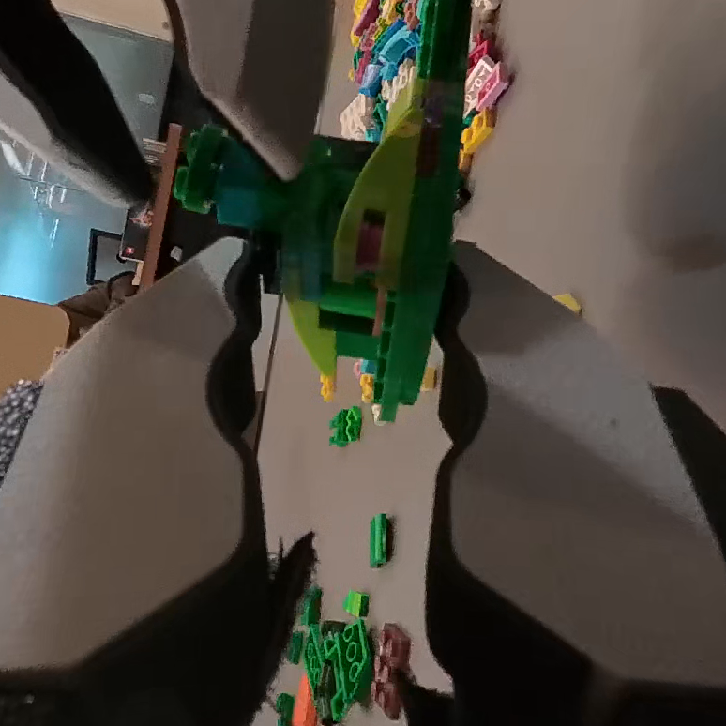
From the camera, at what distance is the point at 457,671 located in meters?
0.08

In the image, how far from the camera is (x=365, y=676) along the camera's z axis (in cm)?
26.8

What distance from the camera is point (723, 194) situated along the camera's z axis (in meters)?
0.14

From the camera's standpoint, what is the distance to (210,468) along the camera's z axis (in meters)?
0.08

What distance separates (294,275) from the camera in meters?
0.12

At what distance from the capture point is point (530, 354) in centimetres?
10.0

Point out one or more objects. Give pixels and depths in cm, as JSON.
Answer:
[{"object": "green build", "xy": [377, 242], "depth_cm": 10.7}]

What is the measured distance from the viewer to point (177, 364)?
0.10 metres
